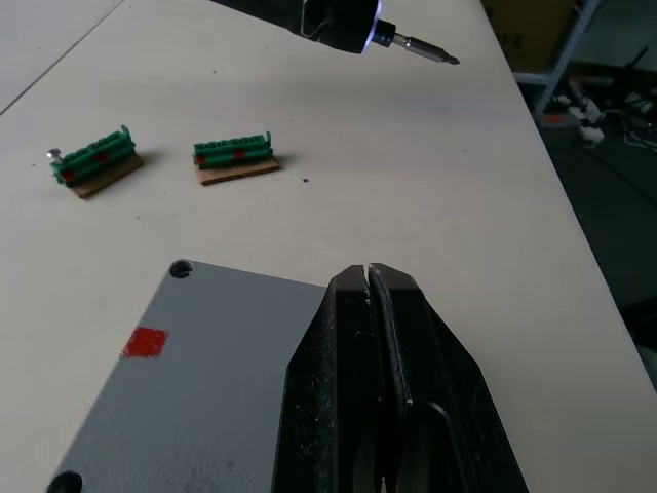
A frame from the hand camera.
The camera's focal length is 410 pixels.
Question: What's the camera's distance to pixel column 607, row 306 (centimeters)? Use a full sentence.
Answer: Looking through the camera, pixel column 607, row 306 is about 21.3 cm away.

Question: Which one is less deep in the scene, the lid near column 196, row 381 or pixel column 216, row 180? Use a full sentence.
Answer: Of the lid near column 196, row 381 and pixel column 216, row 180, the one in front from the camera's view is the lid near column 196, row 381.

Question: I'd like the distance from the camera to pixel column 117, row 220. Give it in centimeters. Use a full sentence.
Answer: The range from the camera to pixel column 117, row 220 is 22.3 cm.

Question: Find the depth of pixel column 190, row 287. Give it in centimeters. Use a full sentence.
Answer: Measured from the camera, pixel column 190, row 287 is 13.3 cm away.

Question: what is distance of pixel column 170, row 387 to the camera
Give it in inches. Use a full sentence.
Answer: The camera is separated from pixel column 170, row 387 by 4.4 in.

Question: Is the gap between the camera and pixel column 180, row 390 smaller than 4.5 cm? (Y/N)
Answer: N

